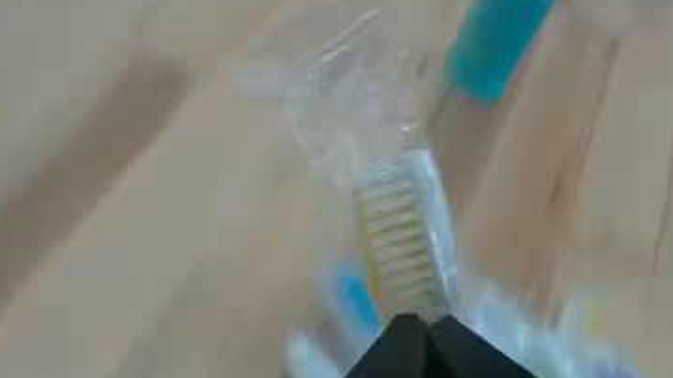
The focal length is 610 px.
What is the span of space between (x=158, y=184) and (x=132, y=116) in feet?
0.115

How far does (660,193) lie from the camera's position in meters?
0.287

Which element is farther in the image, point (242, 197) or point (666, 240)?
point (666, 240)

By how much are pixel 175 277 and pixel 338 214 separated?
68mm

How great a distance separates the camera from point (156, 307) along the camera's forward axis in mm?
213

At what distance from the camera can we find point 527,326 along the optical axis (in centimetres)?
23.0

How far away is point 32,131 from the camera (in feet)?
0.802

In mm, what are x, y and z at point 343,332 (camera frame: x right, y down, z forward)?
(3, 52, 219)

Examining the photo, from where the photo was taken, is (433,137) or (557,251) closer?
(557,251)

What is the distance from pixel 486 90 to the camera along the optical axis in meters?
0.298

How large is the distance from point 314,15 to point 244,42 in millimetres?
41

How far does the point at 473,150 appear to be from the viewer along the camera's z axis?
0.921 feet

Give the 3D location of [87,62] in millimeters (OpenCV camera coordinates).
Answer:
(-106, -54, 269)

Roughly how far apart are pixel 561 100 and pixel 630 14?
0.105 meters

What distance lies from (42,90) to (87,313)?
4.00 inches

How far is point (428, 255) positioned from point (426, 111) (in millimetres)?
185

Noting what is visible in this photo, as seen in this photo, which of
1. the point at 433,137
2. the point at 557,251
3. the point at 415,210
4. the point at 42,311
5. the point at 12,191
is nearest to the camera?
the point at 415,210

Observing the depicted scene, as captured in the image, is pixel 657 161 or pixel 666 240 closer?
pixel 666 240

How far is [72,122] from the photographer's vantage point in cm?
25.0

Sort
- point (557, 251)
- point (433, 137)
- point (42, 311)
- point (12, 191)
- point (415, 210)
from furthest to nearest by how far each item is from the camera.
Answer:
point (433, 137) > point (557, 251) > point (12, 191) > point (42, 311) > point (415, 210)

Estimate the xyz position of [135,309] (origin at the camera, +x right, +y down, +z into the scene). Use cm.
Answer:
(-6.9, 4.2, 21.1)

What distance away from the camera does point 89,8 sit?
28.7cm

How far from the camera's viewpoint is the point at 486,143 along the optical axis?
0.285 meters
